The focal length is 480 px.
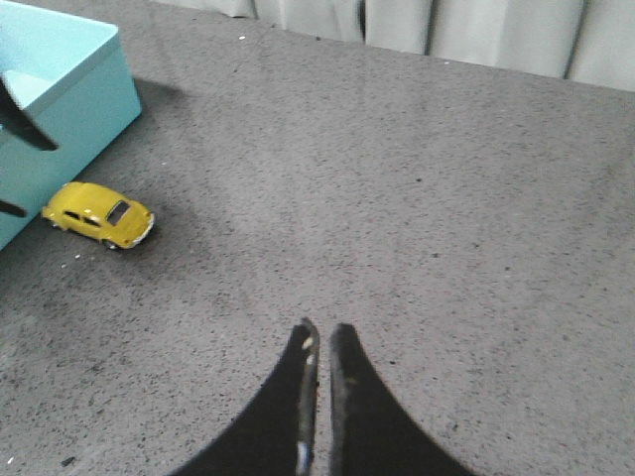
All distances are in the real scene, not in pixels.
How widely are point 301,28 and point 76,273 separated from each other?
422 mm

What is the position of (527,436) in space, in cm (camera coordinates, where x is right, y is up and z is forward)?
(14.2, -14.4, 33.7)

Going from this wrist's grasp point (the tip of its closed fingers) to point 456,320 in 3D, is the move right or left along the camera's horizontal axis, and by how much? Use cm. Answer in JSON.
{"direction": "right", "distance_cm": 10.9}

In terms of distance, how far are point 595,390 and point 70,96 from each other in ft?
1.68

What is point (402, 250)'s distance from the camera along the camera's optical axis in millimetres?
437

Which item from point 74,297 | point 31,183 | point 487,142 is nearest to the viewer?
point 74,297

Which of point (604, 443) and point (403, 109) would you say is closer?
point (604, 443)

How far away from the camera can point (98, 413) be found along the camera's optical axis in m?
0.36

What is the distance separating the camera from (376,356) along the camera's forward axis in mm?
378

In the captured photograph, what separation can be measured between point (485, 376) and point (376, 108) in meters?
0.32

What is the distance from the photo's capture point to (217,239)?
0.46 m

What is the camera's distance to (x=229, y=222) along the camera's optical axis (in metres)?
0.47

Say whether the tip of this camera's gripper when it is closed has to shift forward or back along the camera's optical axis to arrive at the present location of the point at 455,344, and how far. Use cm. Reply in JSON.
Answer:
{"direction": "forward", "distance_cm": 26.3}

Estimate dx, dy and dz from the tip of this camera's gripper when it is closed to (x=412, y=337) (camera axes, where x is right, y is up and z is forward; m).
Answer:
(0.071, -0.055, 0.268)

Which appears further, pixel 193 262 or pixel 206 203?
pixel 206 203

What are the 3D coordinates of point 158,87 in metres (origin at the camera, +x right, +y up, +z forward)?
(-0.202, 0.173, 0.606)

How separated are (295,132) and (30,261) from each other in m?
0.29

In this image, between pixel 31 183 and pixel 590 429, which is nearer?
pixel 590 429

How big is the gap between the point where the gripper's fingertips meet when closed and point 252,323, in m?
0.29

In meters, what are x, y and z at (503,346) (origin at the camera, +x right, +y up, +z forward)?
(0.141, -0.092, 0.377)

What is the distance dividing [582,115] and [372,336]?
35.0 cm

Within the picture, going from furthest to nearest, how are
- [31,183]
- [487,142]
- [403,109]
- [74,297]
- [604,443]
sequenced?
[403,109], [487,142], [31,183], [74,297], [604,443]

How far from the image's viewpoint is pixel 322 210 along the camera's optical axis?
18.56 inches

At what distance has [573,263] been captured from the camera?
41.9cm

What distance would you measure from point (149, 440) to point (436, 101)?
445 mm

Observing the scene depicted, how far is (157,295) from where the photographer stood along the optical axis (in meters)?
0.42

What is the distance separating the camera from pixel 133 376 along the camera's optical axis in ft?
1.24
